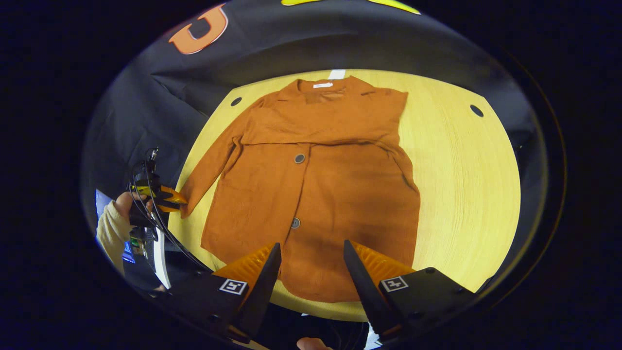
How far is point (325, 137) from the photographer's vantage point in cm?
28.9

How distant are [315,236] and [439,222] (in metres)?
0.221

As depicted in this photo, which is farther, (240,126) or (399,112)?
(240,126)

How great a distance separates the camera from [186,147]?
74.3 cm

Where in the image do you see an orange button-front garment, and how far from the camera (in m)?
(340, 184), 0.260 m

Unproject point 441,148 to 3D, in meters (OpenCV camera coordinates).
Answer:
(0.269, -0.072, 0.235)

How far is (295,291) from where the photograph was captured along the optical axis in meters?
0.210

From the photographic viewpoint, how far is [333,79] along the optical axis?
1.259 feet

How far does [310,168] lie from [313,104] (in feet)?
0.663

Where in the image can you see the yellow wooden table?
(461, 170)

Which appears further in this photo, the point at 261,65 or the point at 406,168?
the point at 261,65

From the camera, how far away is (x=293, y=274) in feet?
0.743

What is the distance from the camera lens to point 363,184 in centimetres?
25.1

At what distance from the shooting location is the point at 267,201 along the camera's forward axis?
0.279 m

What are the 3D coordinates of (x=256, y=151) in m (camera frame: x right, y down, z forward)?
(-0.131, -0.072, 0.348)

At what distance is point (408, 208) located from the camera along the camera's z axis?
0.219 metres

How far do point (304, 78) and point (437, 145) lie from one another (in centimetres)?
47.3

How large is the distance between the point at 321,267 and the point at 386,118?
334mm

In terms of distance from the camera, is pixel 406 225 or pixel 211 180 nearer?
pixel 406 225
